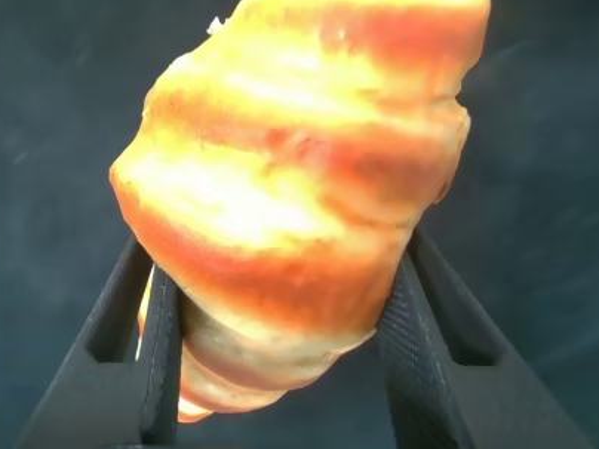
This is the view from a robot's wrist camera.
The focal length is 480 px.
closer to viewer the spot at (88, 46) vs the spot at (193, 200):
The spot at (193, 200)
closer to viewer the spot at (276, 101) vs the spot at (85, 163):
The spot at (276, 101)
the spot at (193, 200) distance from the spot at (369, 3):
4.3 centimetres
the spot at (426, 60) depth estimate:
8.4 centimetres
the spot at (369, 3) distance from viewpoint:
7.9 centimetres
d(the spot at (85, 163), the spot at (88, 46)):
5.1 centimetres
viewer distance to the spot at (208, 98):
8.4 centimetres
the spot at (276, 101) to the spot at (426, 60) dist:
2.6 centimetres
